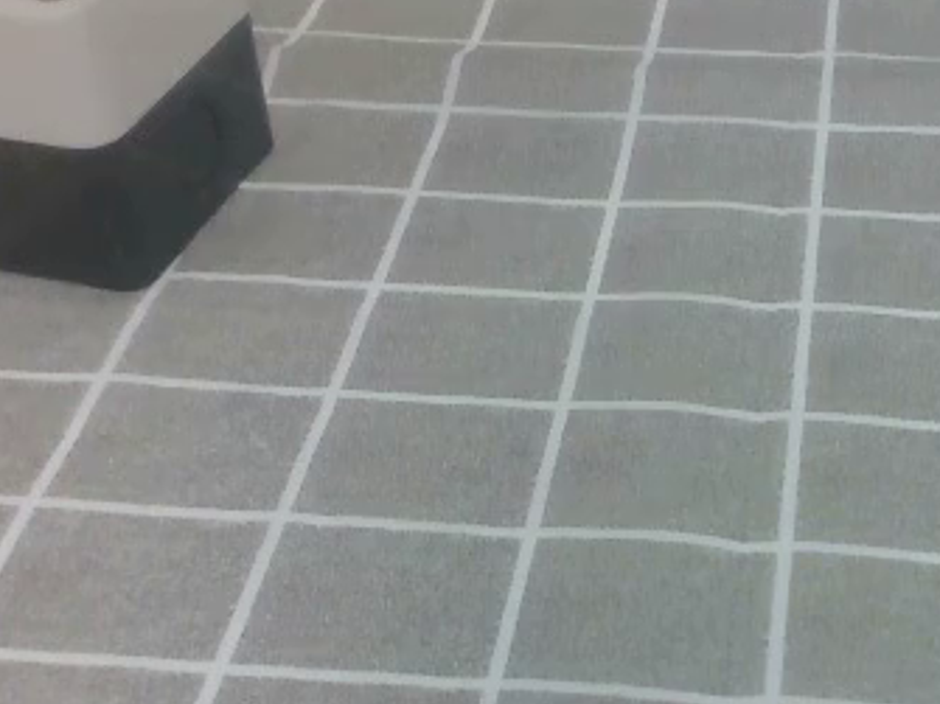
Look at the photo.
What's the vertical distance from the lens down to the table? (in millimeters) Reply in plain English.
The camera is 212 mm above the table.
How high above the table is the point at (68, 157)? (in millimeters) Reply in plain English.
Measured up from the table, the point at (68, 157) is at 33 mm.
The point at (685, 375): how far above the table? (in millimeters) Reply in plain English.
Relative to the table, the height of the point at (685, 375) is 0 mm.
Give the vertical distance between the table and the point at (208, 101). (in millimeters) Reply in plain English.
The point at (208, 101) is 26 mm above the table.
